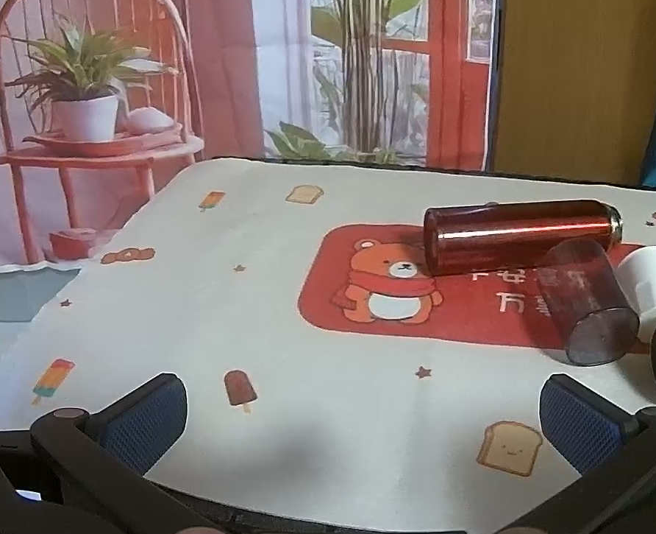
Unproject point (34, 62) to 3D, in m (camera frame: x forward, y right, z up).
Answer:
(0.882, -0.566, 0.378)

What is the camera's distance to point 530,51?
0.766 metres

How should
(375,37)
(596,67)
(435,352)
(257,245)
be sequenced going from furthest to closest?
1. (375,37)
2. (596,67)
3. (257,245)
4. (435,352)

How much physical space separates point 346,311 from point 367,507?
0.198 metres

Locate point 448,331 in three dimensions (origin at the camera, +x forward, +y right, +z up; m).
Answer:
(0.449, 0.100, -0.054)

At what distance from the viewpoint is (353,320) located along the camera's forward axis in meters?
0.467

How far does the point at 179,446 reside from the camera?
1.177 ft

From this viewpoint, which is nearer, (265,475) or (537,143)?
(265,475)

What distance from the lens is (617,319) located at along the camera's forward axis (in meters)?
0.375

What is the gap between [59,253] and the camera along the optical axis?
44.68 inches

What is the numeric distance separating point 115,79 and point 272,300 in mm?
635

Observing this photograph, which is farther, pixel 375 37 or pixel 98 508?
pixel 375 37

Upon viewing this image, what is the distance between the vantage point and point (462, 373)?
40.7cm

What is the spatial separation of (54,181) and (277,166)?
0.577 m

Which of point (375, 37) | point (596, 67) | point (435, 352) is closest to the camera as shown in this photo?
point (435, 352)

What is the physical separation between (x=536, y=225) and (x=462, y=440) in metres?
0.235

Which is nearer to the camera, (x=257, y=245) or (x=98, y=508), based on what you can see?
(x=98, y=508)

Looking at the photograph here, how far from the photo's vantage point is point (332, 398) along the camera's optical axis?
39.3 centimetres

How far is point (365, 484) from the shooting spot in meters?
0.329

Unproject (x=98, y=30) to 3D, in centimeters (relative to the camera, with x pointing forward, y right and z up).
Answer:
(84.4, -41.2, 41.0)

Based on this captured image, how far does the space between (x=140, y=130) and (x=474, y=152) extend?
0.609 metres

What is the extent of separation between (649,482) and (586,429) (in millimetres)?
40

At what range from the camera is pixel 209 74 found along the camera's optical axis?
0.889 meters
